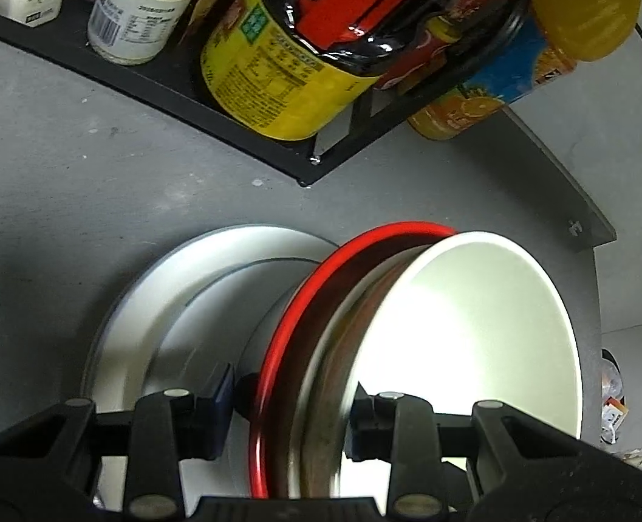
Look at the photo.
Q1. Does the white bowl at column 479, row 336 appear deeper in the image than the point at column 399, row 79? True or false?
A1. False.

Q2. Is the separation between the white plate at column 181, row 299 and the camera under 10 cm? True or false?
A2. False.

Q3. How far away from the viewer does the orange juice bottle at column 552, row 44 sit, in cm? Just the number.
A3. 29

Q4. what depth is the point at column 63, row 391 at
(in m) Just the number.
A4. 0.19

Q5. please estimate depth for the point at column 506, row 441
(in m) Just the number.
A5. 0.08

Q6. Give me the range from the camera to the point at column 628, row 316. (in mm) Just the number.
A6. 964

